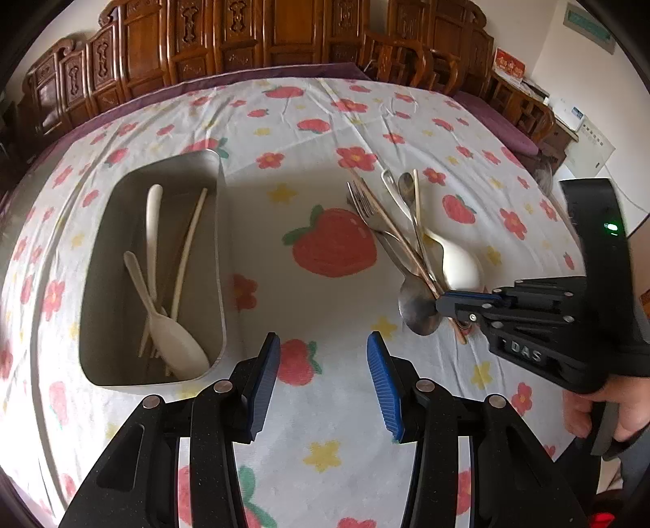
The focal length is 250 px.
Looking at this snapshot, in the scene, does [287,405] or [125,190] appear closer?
[287,405]

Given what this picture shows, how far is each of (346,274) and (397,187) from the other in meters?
0.126

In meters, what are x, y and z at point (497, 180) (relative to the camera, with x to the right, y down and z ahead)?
(0.290, -0.162, 0.325)

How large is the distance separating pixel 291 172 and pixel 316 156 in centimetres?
4.6

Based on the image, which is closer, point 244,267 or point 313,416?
point 313,416

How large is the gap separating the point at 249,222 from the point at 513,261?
1.008 ft

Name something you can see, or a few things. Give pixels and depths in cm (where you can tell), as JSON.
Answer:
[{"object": "metal tray", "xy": [215, 260]}, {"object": "strawberry-print tablecloth", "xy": [325, 122], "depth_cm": 33.5}]

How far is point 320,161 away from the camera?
11.13 inches

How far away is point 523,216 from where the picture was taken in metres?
0.292

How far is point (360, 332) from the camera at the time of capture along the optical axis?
0.190 meters

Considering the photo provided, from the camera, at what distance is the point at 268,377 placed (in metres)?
0.094

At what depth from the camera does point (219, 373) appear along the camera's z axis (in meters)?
0.129

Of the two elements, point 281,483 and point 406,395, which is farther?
point 281,483

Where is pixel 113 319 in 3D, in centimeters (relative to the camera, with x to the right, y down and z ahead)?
(-18.1, 3.6, 15.4)

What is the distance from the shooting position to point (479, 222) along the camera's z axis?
266 mm

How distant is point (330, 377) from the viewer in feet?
0.562

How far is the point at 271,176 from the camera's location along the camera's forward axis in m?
0.263

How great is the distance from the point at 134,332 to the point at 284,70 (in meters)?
1.053
